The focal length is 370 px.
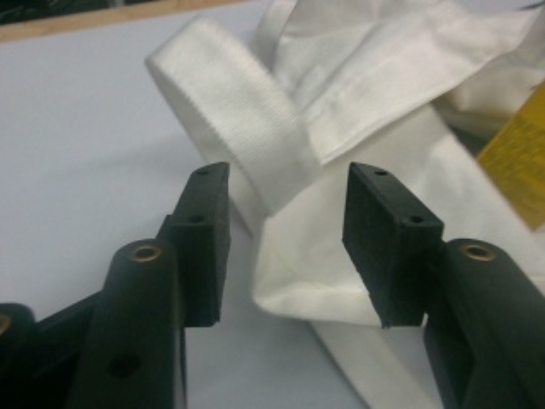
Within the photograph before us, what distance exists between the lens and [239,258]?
0.180 metres

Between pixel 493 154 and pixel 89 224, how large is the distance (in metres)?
0.193

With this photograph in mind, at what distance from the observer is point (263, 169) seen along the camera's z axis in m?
0.113

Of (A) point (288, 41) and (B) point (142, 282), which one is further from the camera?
(A) point (288, 41)

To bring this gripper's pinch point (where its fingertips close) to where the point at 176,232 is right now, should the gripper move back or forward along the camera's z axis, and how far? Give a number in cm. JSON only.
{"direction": "back", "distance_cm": 2.8}

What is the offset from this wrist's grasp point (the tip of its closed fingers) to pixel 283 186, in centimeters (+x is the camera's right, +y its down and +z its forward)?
(0.1, -0.1, 1.3)

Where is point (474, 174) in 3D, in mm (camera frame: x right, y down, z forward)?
(85, -13, 157)

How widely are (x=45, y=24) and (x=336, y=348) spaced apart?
1.126 ft

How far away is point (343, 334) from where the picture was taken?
0.160m

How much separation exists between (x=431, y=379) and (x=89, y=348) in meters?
0.148

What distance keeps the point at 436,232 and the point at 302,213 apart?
0.320 ft

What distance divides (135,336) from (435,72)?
0.149 metres

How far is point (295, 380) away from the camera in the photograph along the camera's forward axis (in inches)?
5.90

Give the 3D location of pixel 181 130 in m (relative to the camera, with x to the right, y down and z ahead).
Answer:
(-0.056, -0.046, 0.227)

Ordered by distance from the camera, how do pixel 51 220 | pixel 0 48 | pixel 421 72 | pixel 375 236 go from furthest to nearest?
pixel 0 48 > pixel 51 220 > pixel 421 72 > pixel 375 236

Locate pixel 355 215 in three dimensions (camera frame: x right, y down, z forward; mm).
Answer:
(24, 3, 107)

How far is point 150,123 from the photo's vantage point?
22.7 cm

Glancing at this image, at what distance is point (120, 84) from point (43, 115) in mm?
52

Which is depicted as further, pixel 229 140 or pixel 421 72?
pixel 421 72

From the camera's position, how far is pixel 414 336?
6.52 inches

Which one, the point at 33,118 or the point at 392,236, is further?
the point at 33,118

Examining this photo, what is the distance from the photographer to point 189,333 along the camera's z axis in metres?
0.156

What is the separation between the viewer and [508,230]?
14.6 centimetres

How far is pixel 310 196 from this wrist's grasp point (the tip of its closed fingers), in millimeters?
71

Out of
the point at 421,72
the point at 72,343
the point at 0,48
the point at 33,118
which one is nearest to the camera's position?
the point at 72,343

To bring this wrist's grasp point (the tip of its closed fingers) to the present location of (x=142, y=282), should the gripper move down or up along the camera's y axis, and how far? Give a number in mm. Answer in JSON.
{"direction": "down", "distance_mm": 19}

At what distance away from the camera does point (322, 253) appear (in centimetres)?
16.8
